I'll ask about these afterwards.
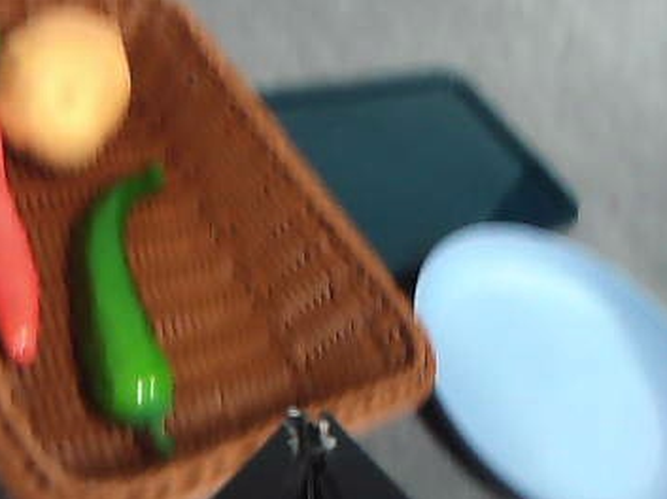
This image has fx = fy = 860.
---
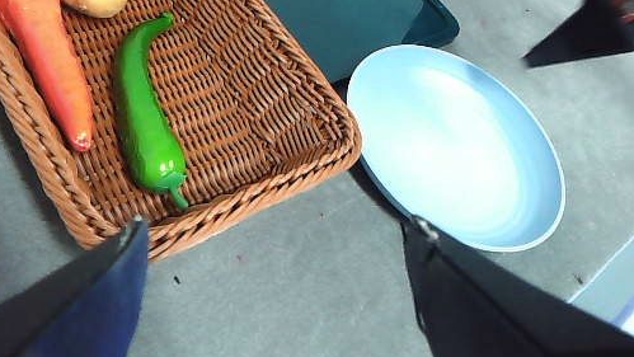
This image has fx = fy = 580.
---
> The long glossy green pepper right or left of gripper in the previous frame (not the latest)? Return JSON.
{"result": "left"}
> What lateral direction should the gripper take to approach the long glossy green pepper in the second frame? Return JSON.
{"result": "left"}
